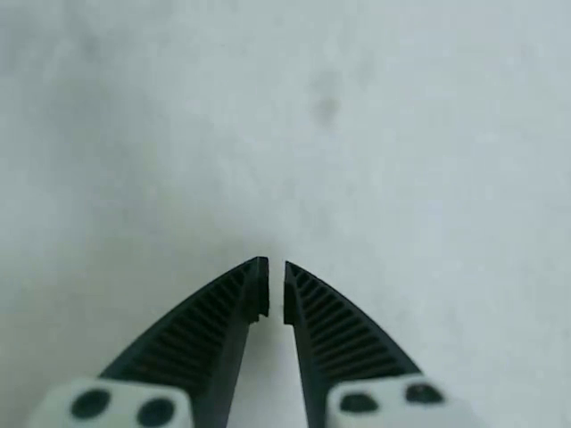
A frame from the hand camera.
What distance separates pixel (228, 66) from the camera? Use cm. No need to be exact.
15
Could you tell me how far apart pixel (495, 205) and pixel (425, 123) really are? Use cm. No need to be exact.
4
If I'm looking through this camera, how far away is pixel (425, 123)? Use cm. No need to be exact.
14
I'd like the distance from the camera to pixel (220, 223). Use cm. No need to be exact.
14
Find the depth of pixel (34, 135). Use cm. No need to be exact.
15
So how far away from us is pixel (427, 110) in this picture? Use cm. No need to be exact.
14
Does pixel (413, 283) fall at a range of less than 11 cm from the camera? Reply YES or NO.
NO.
